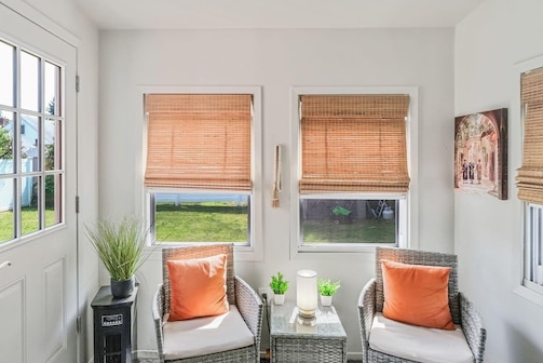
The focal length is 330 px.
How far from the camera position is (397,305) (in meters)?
2.14

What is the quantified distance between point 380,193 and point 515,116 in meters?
0.94

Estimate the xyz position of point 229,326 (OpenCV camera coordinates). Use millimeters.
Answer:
(-265, 898, 1994)

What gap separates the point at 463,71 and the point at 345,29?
0.91 metres

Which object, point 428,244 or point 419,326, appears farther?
point 428,244

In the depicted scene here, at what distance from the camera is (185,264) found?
2176 mm

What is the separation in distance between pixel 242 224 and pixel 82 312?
4.24 feet

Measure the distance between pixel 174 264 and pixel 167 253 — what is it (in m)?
0.12

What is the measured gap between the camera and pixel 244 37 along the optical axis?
98.9 inches

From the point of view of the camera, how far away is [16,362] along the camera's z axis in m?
1.56

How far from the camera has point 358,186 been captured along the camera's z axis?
255 centimetres

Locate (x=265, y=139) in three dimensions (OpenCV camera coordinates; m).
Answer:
(-0.06, -0.32, 2.53)

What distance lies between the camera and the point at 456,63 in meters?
2.59

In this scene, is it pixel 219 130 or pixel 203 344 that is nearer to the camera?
pixel 203 344

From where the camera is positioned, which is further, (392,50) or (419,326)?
(392,50)

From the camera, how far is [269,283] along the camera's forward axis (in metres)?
2.53

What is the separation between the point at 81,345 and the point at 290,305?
1489mm

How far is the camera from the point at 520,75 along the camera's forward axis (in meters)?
1.98

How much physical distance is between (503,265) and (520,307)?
249mm

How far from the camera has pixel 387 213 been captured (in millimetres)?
2675

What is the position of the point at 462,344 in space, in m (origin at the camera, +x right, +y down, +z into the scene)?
(1.06, 0.91, 1.90)
